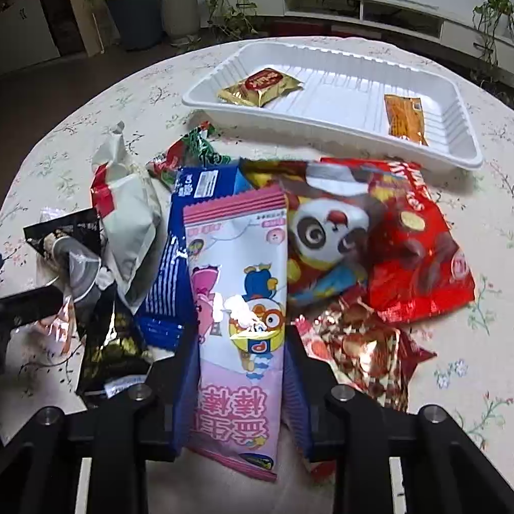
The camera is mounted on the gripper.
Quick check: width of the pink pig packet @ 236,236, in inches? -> 1.2 inches
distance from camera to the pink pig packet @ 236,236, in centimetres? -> Close to 12.2 centimetres.
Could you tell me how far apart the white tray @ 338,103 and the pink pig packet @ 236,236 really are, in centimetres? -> I get 24.9 centimetres.
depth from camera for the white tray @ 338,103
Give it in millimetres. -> The white tray @ 338,103 sits about 288 millimetres away.
